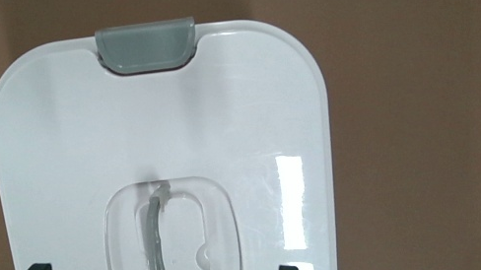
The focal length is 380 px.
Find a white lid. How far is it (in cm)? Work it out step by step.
Position in the image: (231, 126)
Endpoints: (6, 221), (332, 188)
Apparent size = √((332 - 6)² + (221 - 188)²) = 328 px
Real size ≈ 23.6 cm
Depth = focal length × real size / apparent size = 380 × 23.6 / 328 = 27.3 cm
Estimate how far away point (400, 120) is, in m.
0.422
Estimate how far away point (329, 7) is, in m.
0.399
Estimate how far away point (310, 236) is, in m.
0.278
